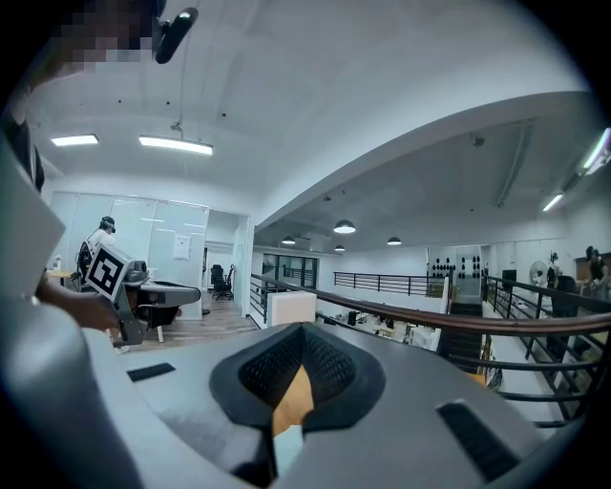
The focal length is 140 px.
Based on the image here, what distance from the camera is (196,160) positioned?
7.404 feet

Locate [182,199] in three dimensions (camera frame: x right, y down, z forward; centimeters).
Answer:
(-247.2, -101.8, 229.1)

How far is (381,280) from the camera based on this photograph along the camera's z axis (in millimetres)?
5764

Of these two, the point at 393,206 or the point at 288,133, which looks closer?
the point at 288,133

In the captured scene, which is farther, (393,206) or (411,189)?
(393,206)

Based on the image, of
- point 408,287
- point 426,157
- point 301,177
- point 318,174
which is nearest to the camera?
point 318,174

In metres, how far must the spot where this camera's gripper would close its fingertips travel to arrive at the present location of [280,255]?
5.640

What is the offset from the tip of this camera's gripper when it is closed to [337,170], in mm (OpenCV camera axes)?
(304, -802, 1139)

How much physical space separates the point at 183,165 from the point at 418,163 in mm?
4834

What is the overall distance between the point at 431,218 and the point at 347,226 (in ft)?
11.380

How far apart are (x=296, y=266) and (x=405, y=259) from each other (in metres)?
4.466

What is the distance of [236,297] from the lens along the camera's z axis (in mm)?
3521

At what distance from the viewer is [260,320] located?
8.563 ft

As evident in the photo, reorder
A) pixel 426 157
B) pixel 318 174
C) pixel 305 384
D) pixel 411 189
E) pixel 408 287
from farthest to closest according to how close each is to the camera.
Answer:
pixel 408 287
pixel 411 189
pixel 426 157
pixel 318 174
pixel 305 384

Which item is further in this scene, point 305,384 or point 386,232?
point 386,232

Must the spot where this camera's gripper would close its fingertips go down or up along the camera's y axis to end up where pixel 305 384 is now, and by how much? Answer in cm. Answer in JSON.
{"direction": "down", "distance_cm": 48.6}

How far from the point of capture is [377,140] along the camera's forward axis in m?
0.894

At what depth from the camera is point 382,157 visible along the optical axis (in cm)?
97.9

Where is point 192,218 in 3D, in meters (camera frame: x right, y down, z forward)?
(-2.298, -0.639, 2.445)

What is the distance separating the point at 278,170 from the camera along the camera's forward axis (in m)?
2.522

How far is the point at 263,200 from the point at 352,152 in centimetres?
238.6

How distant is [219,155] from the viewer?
2422mm

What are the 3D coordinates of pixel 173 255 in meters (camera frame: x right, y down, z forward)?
(-2.526, 0.109, 2.175)

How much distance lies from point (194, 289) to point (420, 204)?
5295 mm

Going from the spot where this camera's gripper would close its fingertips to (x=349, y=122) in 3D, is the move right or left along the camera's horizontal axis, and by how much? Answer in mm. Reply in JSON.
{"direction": "right", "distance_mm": 444}

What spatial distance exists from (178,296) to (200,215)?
3.172m

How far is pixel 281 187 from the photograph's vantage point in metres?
2.305
